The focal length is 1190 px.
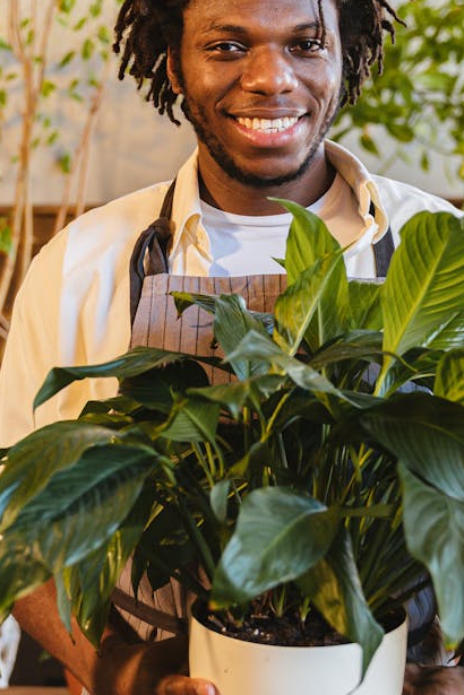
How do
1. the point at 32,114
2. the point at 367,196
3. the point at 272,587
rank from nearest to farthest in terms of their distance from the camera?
the point at 272,587, the point at 367,196, the point at 32,114

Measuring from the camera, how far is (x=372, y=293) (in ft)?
3.37

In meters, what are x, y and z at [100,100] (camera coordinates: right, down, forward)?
(-0.29, -0.55, 2.64)

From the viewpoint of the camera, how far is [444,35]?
273cm

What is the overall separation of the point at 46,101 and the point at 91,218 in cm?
147

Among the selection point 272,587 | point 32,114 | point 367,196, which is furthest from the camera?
point 32,114

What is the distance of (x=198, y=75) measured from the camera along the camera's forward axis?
4.30 ft

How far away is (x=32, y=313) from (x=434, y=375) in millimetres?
521

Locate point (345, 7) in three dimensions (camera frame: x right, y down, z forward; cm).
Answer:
(14, -42, 144)

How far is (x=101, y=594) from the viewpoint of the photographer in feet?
3.26

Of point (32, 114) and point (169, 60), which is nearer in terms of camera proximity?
point (169, 60)

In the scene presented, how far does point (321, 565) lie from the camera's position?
88cm

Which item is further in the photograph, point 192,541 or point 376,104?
point 376,104

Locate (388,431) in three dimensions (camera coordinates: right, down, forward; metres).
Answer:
(0.11, 0.06, 0.86)

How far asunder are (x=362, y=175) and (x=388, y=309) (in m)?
0.44

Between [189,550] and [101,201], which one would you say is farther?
[101,201]

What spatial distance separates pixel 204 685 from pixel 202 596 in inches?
3.1

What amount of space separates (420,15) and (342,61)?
946 mm

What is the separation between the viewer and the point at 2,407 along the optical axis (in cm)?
132

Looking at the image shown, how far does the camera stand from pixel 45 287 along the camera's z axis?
1341 mm

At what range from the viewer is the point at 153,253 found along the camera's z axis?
1337mm

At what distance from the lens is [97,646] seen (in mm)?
1086

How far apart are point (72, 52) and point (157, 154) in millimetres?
383
